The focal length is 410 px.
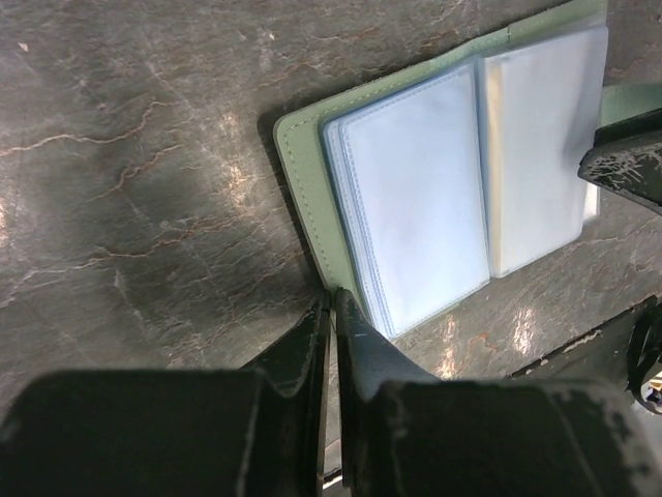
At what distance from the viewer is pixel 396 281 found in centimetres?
15.7

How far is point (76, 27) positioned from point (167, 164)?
0.117ft

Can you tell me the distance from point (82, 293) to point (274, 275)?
0.185 ft

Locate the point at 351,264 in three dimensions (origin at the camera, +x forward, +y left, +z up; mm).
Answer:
(150, -5, -5)

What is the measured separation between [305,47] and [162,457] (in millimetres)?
116

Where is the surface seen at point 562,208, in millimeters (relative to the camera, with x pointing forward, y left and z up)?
(184, -103, 19)

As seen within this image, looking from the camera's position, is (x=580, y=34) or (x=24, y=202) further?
(x=580, y=34)

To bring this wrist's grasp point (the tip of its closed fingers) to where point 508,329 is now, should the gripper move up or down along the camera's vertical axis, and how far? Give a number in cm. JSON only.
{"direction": "down", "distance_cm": 2.5}

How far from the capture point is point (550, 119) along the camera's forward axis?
162 millimetres

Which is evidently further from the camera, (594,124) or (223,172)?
(594,124)

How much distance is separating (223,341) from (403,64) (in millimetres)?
112

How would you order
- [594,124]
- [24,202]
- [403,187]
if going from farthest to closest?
[594,124], [403,187], [24,202]

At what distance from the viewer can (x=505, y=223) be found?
0.559 feet

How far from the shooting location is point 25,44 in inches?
3.47

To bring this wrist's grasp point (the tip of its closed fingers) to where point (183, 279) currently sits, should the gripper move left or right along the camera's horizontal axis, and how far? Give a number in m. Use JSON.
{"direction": "left", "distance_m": 0.045}

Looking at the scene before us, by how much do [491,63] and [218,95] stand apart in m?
0.095

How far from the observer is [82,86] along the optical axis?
0.095 m

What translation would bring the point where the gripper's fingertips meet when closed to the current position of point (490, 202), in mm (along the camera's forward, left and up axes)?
(16, -65, 39)

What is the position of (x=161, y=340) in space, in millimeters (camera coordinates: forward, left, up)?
(126, 55, -28)

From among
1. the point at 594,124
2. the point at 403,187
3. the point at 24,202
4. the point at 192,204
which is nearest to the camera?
the point at 24,202

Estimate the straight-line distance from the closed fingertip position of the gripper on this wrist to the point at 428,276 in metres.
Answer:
0.043

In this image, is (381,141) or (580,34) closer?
(381,141)

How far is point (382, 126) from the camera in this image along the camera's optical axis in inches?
5.23

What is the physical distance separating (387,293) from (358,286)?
0.49 inches

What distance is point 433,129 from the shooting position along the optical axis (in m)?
0.143

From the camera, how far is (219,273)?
0.128m

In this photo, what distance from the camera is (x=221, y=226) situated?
0.405 ft
